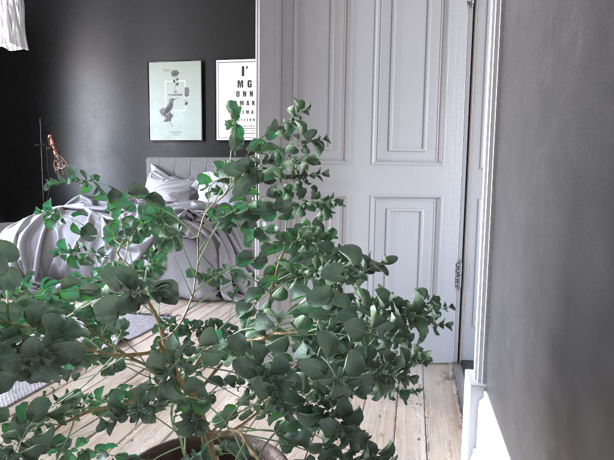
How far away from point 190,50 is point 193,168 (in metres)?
1.60

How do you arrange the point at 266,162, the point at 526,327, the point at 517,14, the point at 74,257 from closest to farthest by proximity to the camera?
1. the point at 266,162
2. the point at 526,327
3. the point at 74,257
4. the point at 517,14

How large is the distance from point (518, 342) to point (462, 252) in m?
1.84

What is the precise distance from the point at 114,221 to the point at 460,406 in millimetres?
1769

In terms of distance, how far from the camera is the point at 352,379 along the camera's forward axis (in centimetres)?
57

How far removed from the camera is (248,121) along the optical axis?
7.07m

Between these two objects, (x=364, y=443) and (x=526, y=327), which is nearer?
(x=364, y=443)

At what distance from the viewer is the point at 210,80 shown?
7.17 meters

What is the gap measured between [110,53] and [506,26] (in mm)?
7069

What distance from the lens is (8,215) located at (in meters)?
7.97

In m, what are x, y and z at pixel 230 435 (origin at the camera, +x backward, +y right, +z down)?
(-1.30, -0.19, 0.48)

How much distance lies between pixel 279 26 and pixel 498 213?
64.2 inches

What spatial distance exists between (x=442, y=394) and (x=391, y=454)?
179 centimetres

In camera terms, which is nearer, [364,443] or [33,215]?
[364,443]

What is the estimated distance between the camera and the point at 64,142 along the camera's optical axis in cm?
768

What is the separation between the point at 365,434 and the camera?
0.66 meters

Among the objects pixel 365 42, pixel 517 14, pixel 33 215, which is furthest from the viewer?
pixel 33 215

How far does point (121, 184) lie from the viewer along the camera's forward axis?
7574mm

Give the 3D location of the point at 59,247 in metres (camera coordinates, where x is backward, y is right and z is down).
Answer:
(-1.19, -0.55, 0.02)

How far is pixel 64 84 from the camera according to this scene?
759cm

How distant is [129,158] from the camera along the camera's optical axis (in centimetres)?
751

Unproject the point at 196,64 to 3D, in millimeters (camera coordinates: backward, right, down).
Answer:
(-7129, -1475, -2358)
